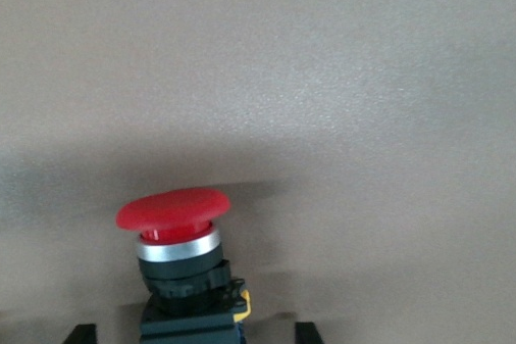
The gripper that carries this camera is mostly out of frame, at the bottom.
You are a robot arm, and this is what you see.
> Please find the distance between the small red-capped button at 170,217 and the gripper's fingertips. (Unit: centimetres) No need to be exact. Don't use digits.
Six centimetres
